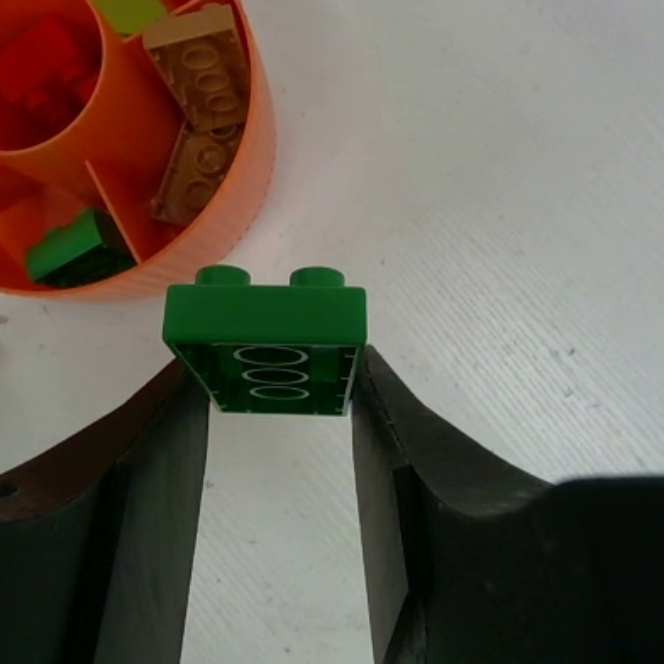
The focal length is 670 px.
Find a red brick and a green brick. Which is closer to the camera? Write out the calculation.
Red brick: at (39, 71), depth ≈ 23.8 cm
Green brick: at (263, 326), depth ≈ 10.6 cm
Compare the depths: 10.6 < 23.8
Answer: green brick
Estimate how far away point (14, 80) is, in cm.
23.9
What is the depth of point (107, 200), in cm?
22.7
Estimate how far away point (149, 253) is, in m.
0.245
